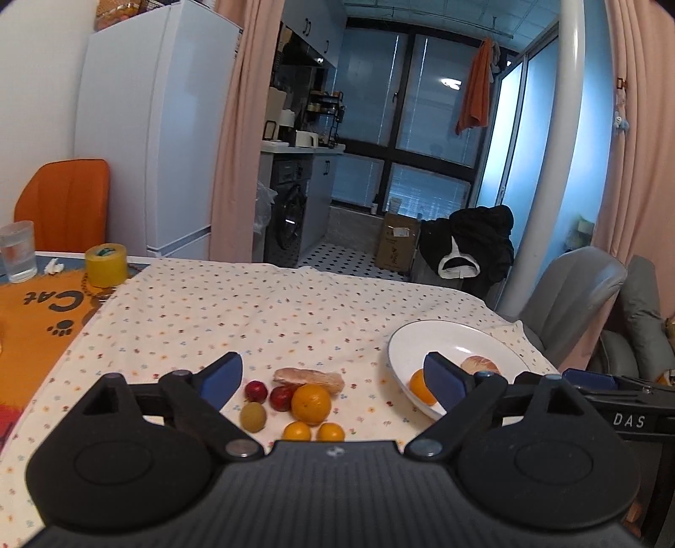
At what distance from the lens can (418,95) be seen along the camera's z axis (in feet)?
7.84

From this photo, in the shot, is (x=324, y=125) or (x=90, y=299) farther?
(x=324, y=125)

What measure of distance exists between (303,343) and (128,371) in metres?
0.22

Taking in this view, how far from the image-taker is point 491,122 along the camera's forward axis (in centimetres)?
212.0

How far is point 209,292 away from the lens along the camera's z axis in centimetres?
47.3

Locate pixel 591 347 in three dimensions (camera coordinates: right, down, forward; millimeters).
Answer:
(1122, 286, 1007)

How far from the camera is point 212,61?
0.85 metres

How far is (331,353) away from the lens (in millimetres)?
398

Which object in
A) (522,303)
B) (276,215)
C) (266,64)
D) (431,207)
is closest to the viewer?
(266,64)

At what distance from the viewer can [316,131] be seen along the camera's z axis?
266.3 centimetres

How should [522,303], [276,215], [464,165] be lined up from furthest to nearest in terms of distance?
[464,165], [276,215], [522,303]

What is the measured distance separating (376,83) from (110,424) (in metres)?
3.10

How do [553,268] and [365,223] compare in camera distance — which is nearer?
[553,268]

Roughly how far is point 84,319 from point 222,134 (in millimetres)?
966

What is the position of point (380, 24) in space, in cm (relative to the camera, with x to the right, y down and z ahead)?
(42.9, -240.4, 217.7)

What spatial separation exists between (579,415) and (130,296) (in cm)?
48.4

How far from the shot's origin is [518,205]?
1.48 metres

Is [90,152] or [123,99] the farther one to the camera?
[90,152]

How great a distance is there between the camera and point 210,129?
1.00 metres

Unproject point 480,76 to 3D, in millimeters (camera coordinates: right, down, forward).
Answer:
(1000, -1404, 1633)

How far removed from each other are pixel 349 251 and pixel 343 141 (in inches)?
41.48

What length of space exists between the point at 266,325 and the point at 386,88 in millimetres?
2816

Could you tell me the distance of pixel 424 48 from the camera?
219.5cm
